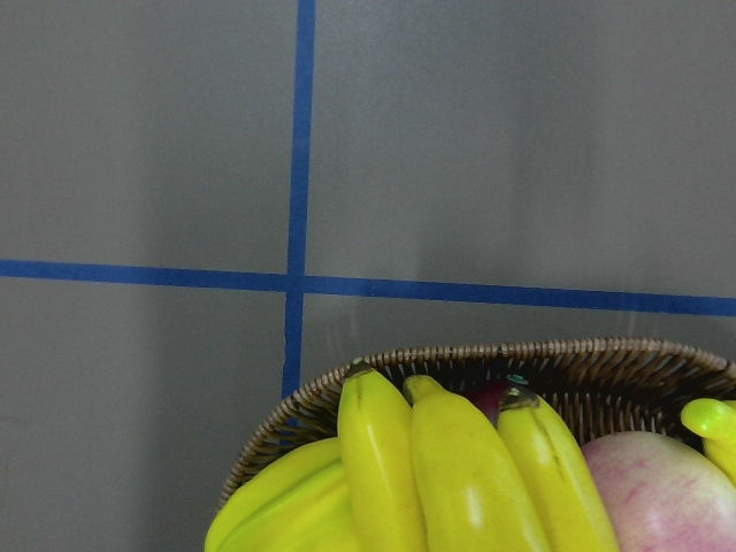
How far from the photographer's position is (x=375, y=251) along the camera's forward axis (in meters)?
0.291

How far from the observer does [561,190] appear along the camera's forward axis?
0.284 meters

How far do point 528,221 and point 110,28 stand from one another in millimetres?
253

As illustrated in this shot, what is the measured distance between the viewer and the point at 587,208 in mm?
283

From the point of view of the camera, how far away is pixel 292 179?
11.47 inches

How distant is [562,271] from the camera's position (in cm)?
28.6

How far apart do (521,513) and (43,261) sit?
282mm

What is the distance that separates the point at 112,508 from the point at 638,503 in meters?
0.280

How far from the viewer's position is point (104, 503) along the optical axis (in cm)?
31.0

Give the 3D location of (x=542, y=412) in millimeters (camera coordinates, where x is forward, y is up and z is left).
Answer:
(196, -51, -64)

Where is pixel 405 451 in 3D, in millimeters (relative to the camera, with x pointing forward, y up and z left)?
(194, -65, -14)

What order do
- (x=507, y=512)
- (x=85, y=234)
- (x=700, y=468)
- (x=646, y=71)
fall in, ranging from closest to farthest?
(x=507, y=512) < (x=700, y=468) < (x=646, y=71) < (x=85, y=234)

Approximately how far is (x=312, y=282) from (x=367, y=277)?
0.101 ft

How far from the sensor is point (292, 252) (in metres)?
0.294

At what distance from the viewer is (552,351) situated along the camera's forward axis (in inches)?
9.75

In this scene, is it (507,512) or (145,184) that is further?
(145,184)

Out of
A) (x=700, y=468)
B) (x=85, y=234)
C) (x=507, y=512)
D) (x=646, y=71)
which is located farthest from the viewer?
(x=85, y=234)

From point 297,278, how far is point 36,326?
0.155 meters

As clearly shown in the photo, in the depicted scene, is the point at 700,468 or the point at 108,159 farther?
the point at 108,159

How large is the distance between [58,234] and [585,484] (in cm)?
29.4

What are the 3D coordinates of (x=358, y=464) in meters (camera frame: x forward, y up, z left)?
(0.196, -0.070, 0.004)

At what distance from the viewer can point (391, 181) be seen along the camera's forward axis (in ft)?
0.945

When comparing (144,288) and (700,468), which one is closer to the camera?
(700,468)
